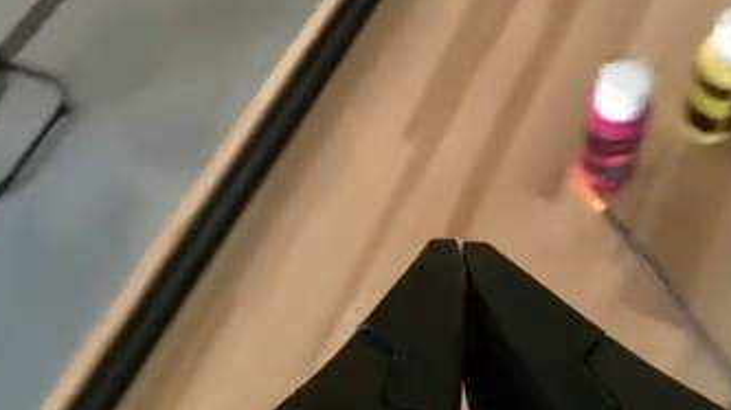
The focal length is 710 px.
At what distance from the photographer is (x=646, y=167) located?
437mm

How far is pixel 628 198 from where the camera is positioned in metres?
0.43

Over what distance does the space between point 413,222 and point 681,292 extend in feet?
0.53

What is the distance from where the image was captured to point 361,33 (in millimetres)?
526

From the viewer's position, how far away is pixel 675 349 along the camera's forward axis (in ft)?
1.27

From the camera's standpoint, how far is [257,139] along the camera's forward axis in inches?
19.20

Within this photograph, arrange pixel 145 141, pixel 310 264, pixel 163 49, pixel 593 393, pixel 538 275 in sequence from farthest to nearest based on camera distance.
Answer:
pixel 163 49 > pixel 145 141 > pixel 310 264 > pixel 538 275 > pixel 593 393

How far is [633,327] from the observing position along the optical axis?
397mm

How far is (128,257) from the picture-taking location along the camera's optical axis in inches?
58.22

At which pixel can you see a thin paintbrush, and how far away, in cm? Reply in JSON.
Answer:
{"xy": [677, 301], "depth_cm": 39.8}

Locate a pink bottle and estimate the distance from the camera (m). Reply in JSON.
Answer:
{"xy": [615, 126], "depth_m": 0.372}

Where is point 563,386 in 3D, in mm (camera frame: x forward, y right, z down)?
(64, 18, 16)

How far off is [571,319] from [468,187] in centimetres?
37.9

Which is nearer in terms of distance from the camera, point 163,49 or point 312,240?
point 312,240

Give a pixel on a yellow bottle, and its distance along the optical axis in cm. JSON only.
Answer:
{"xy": [721, 73], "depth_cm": 37.6}

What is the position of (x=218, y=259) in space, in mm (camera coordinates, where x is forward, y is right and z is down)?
(467, -95, 35)

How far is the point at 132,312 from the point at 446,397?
0.41 meters

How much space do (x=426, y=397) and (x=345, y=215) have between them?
0.40 meters

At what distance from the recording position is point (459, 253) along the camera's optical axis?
100mm

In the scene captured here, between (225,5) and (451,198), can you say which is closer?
(451,198)
